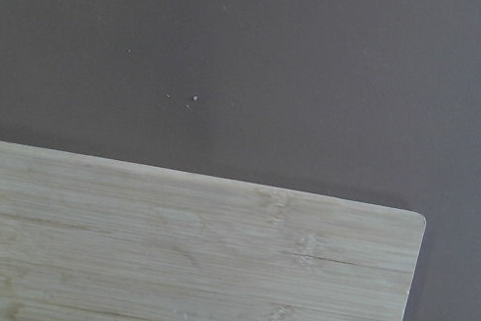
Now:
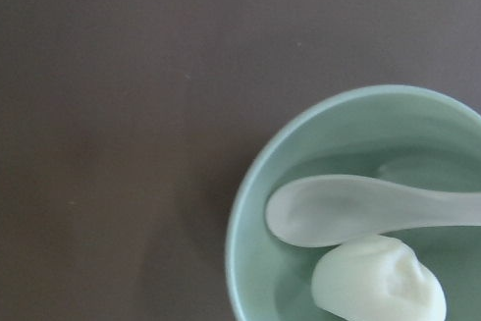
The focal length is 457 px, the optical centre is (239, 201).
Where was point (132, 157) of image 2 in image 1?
out of view
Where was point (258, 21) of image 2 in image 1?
out of view
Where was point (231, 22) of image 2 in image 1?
out of view
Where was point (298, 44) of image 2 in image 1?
out of view
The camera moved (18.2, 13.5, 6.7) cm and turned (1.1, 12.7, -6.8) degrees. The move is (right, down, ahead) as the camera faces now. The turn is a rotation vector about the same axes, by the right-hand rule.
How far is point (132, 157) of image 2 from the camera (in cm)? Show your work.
In image 1: out of view, so can't triangulate
Estimated depth: about 20.8 cm
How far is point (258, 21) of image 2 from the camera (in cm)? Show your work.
In image 1: out of view, so can't triangulate
Estimated depth: about 20.9 cm
